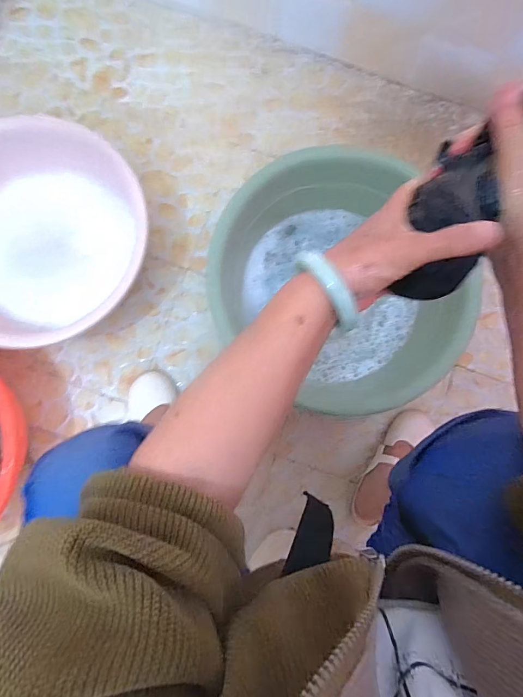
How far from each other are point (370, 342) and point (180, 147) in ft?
1.917

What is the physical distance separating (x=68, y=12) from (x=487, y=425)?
1.146 m

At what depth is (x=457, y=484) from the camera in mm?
361

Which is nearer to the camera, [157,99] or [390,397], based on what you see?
[390,397]

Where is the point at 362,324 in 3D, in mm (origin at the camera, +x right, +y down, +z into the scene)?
(202, -49, 760)

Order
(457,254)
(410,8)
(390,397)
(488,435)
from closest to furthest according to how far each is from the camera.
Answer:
(457,254)
(488,435)
(390,397)
(410,8)

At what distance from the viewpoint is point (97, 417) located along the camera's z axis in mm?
779

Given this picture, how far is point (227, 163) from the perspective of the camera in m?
0.824

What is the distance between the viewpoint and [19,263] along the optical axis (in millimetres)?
747

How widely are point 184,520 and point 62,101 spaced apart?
965 millimetres

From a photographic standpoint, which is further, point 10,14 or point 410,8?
point 10,14

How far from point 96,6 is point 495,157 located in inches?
38.50

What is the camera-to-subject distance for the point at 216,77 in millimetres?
839

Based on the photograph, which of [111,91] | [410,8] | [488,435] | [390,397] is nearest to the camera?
[488,435]

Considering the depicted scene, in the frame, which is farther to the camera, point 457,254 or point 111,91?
point 111,91

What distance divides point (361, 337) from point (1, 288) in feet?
2.321

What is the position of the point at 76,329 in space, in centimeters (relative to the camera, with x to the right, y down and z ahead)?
(-30.6, -3.1, 62.8)

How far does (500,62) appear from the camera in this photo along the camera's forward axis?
770mm

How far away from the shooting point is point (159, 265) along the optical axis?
2.623ft

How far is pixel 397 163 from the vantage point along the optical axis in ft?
2.276

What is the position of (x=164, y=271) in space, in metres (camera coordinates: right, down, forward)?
(-0.205, -0.162, 0.800)

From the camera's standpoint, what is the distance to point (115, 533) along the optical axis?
0.188 meters

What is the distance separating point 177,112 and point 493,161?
736mm
